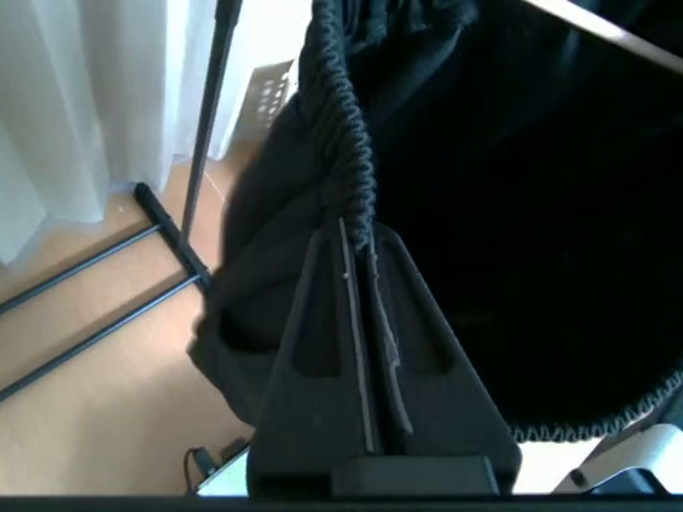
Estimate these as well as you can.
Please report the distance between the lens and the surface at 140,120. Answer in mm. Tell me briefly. Close to 948 mm.
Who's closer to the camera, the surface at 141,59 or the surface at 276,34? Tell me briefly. Looks like the surface at 141,59.
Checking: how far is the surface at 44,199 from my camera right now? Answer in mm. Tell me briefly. Approximately 992 mm.
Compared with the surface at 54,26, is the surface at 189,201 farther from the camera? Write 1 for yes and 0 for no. 1
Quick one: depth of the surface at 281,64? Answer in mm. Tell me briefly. Approximately 1119 mm.
